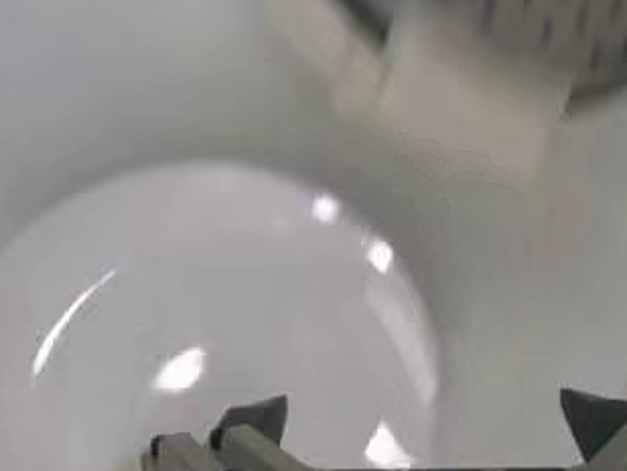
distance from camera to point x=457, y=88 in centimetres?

27.7 centimeters

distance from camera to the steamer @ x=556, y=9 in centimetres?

34.1 centimeters

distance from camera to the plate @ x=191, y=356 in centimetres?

45.3 centimeters

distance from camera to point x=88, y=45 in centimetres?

43.4 centimeters

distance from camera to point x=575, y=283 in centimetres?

51.6 centimeters

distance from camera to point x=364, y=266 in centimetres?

45.8 centimeters

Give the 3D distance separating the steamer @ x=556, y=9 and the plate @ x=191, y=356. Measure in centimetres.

30.8 centimeters

